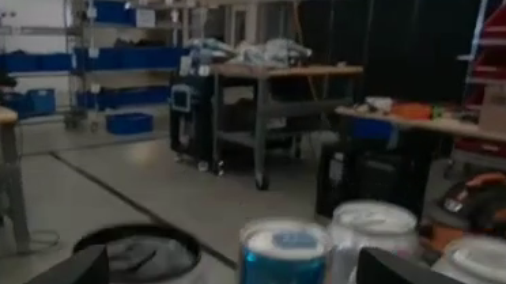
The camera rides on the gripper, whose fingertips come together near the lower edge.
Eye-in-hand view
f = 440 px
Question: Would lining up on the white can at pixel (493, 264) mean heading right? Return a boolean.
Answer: True

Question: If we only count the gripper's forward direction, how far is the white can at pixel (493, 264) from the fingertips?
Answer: Roughly 12.1 cm.

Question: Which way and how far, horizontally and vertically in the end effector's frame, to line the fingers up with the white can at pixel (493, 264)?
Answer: Right by 15.1 cm and down by 6.5 cm.

